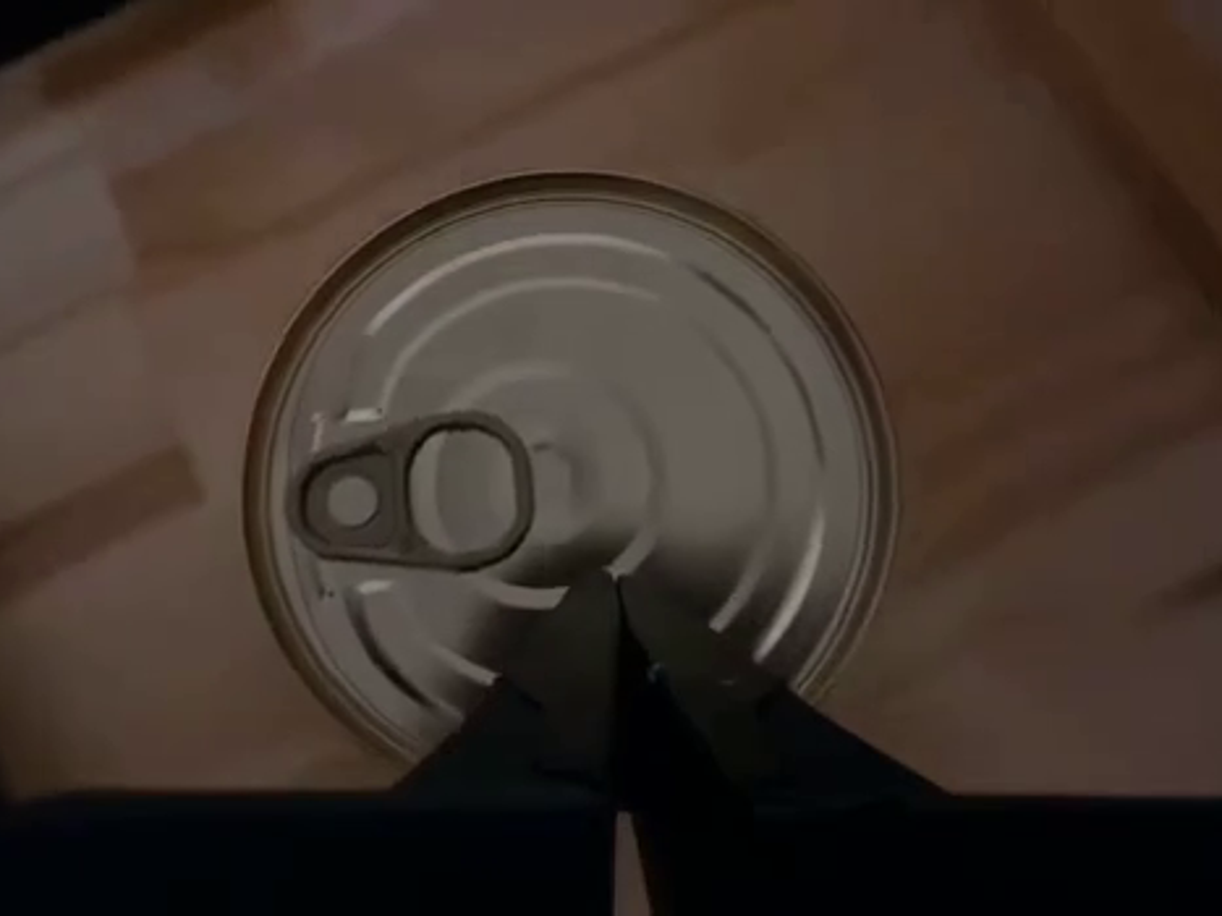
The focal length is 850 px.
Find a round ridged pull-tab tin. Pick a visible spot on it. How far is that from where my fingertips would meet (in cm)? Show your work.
Where the fingertips would meet: at (629, 627), depth ≈ 11.0 cm
Round ridged pull-tab tin: at (576, 304), depth ≈ 12.2 cm
Ahead = object depth − fingertip depth = 12.2 − 11.0 = 1.2 cm
Right of the fingertips ≈ -0.6 cm
Down from the fingertips ≈ -4.4 cm
Total distance = √(ahead² + right² + down²) = √(1.2² + (-0.6)² + (-4.4)²) = 4.6 cm
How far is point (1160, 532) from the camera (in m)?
0.139
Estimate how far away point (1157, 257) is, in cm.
14.5
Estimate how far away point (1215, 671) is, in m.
0.136
